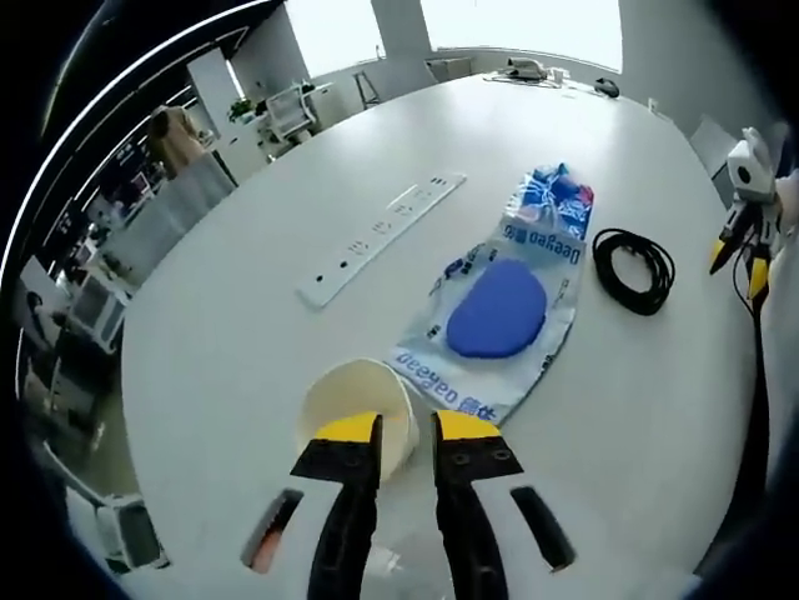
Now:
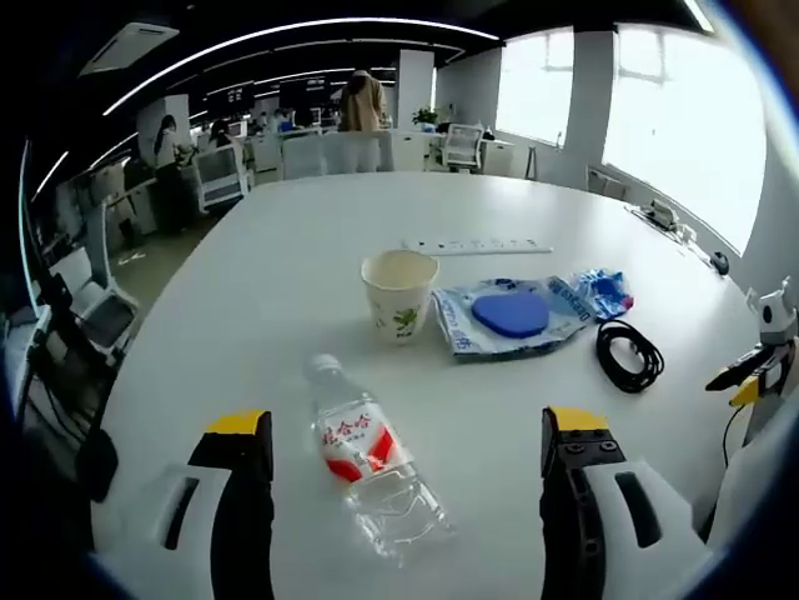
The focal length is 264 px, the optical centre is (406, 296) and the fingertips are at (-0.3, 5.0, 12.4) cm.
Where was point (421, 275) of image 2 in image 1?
[377, 389]
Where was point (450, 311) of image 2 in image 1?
[434, 382]
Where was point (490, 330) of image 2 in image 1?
[494, 361]
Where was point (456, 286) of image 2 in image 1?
[410, 327]
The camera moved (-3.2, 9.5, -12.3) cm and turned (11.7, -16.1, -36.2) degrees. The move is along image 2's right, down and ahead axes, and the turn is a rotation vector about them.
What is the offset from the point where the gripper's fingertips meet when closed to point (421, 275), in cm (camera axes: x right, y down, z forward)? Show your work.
In image 1: (377, 389)
Lens distortion: small
Corrected for the turn = (377, 389) rotated by (-11.7, 16.1, 36.2) degrees = (377, 433)
Shift in y = 433 - 275 = 158 px
Pixels from centre = 433 - 296 = 137 px
Depth = (focal length * move down - pixels from centre * move ahead) / shift = (264 * 9.5 - 137 * (-12.3)) / 158 = (2508 - (-1685.1)) / 158 = 4193.1 / 158 = 26.5 cm
Right of the camera = (x - centre x) * depth / focal length = (421 - 406) * 26.5 / 264 = 1.5 cm
Down from the camera = (y - centre y) * depth / focal length = (275 - 296) * 26.5 / 264 = -2.1 cm
From the fingertips = (right, down, depth) - fingertips = (1.5, -2.1, 26.5) - (-0.3, 5.0, 12.4) = (1.8, -7.1, 14.1) cm
Between the fingers? no
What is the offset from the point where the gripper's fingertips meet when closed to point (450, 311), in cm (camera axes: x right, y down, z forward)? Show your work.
In image 1: (434, 382)
Lens distortion: small
Corrected for the turn = (434, 382) rotated by (-11.7, 16.1, 36.2) degrees = (430, 473)
Shift in y = 473 - 311 = 162 px
Pixels from centre = 473 - 296 = 177 px
Depth = (focal length * move down - pixels from centre * move ahead) / shift = (264 * 9.5 - 177 * (-12.3)) / 162 = (2508 - (-2177.1)) / 162 = 4685.1 / 162 = 28.9 cm
Right of the camera = (x - centre x) * depth / focal length = (450 - 406) * 28.9 / 264 = 4.8 cm
Down from the camera = (y - centre y) * depth / focal length = (311 - 296) * 28.9 / 264 = 1.6 cm
From the fingertips = (right, down, depth) - fingertips = (4.8, 1.6, 28.9) - (-0.3, 5.0, 12.4) = (5.1, -3.4, 16.5) cm
Between the fingers? no
